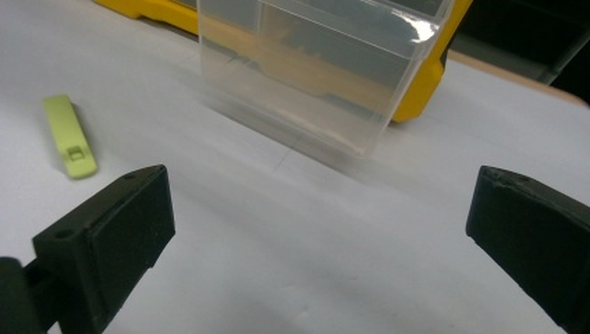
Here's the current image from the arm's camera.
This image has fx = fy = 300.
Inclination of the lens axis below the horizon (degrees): 46
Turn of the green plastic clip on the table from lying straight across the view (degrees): 53
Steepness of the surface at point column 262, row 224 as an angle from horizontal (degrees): 0
